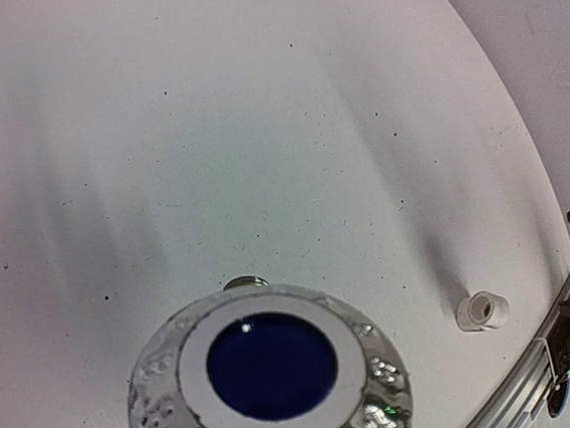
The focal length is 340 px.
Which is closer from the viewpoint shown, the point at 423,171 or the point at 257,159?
the point at 257,159

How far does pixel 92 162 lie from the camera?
0.221m

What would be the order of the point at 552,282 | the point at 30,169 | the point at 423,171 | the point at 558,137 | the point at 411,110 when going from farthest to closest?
the point at 558,137 > the point at 552,282 > the point at 411,110 > the point at 423,171 > the point at 30,169

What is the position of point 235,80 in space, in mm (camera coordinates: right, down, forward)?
(-44, -119, 288)

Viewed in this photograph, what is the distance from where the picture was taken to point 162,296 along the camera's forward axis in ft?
0.713

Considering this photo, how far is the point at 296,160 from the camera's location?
290mm

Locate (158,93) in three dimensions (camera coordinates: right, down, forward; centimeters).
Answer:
(-10.4, -9.9, 25.6)

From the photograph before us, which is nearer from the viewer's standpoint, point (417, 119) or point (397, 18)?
point (417, 119)

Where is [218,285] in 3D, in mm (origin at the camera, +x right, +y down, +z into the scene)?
(-47, 51, 236)

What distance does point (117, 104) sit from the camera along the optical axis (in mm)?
240

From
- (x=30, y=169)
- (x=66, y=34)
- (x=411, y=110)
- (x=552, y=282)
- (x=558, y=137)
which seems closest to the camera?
(x=30, y=169)

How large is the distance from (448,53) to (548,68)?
0.755 ft

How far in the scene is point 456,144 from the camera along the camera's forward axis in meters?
0.398

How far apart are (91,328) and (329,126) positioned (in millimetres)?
264

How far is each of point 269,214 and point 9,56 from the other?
27.3cm

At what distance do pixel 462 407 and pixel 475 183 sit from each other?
270 millimetres

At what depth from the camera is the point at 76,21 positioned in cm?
24.2

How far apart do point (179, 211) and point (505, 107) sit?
0.574 meters

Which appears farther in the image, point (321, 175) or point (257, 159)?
point (321, 175)

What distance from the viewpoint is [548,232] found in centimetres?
46.3

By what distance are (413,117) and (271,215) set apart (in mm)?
227

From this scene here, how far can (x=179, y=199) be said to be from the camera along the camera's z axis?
24.1 cm

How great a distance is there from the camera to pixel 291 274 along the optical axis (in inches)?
10.22
